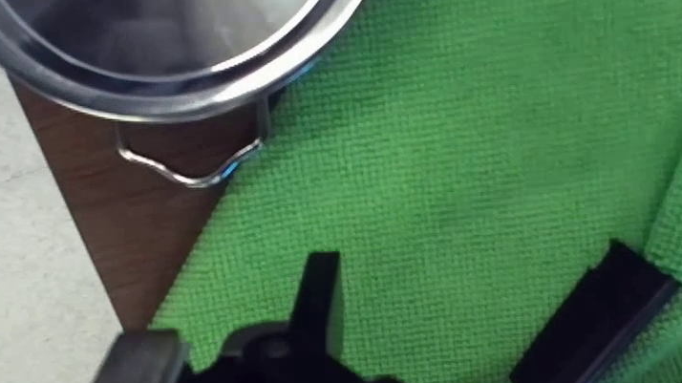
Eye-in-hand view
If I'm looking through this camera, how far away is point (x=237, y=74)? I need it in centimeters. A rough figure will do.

16 centimeters from the camera.

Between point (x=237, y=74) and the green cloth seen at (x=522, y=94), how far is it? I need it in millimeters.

They're about 74 millimeters apart.

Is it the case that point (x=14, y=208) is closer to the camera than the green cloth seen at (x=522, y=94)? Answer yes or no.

no

